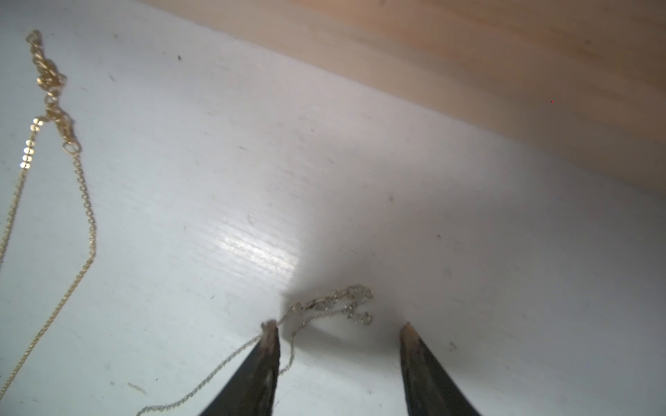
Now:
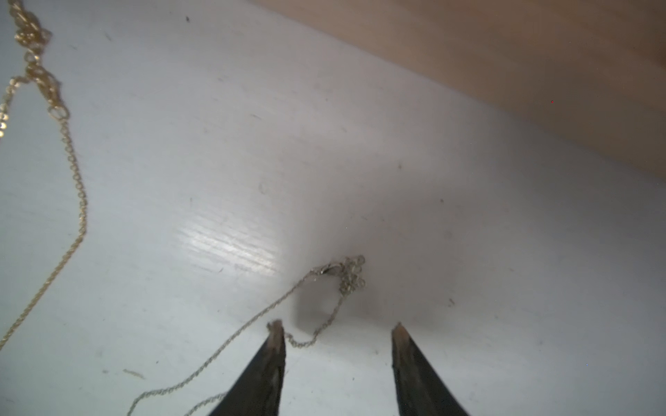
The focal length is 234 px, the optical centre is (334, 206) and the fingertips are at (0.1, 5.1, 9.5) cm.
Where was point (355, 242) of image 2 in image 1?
[346, 276]
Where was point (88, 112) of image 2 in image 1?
[96, 145]
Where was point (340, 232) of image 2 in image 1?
[330, 264]
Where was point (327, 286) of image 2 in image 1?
[321, 316]
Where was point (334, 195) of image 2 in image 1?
[322, 226]
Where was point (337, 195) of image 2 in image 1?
[325, 227]
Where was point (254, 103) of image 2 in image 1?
[241, 135]
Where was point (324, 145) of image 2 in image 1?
[310, 176]
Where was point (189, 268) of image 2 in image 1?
[184, 292]
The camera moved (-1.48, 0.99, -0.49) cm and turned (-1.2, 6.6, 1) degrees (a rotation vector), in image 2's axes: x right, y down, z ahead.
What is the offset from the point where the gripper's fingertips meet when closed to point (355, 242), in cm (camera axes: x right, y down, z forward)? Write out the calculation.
Same point in image 1: (346, 276)
Lens distortion: small
Corrected for the turn = (346, 276) rotated by (1.2, -6.6, -1) degrees = (320, 271)
Shift in x = 320 - 355 = -35 px
Pixels from centre = 320 - 334 = -14 px
Depth = (focal length * move right - pixels from centre * move ahead) / shift = (234 * (-1.48) - (-14) * (-0.49)) / (-35) = (-346.32 - 6.86) / (-35) = -353.18 / (-35) = 10.1 cm
Right of the camera = (x - centre x) * depth / focal length = (355 - 334) * 10.1 / 234 = 0.9 cm
Down from the camera = (y - centre y) * depth / focal length = (242 - 206) * 10.1 / 234 = 1.6 cm
From the fingertips = (right, down, depth) - fingertips = (0.9, 1.6, 10.1) - (0.1, 5.1, 9.5) = (0.8, -3.5, 0.6) cm
Between the fingers? no
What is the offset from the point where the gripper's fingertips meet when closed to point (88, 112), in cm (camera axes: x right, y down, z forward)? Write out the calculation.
Same point in image 1: (96, 145)
Lens distortion: small
Corrected for the turn = (96, 145) rotated by (1.2, -6.6, -1) degrees = (30, 136)
Shift in x = 30 - 88 = -58 px
Pixels from centre = 30 - 334 = -304 px
Depth = (focal length * move right - pixels from centre * move ahead) / shift = (234 * (-1.48) - (-304) * (-0.49)) / (-58) = (-346.32 - 148.96) / (-58) = -495.28 / (-58) = 8.5 cm
Right of the camera: about -9.0 cm
Down from the camera: about -3.2 cm
From the fingertips = (right, down, depth) - fingertips = (-9.0, -3.2, 8.5) - (0.1, 5.1, 9.5) = (-9.1, -8.3, -1.0) cm
Between the fingers? no
